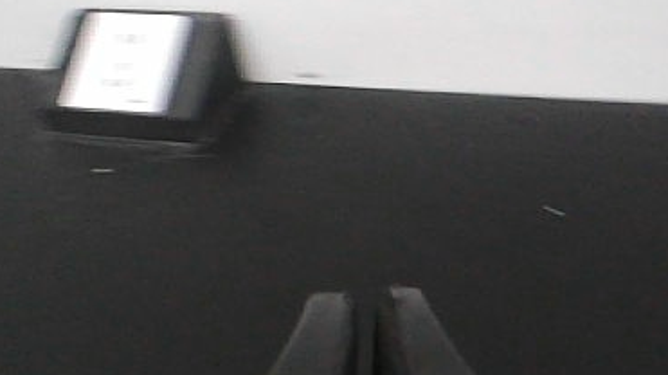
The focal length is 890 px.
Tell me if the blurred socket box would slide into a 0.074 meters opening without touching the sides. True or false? false
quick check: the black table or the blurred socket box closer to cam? black table
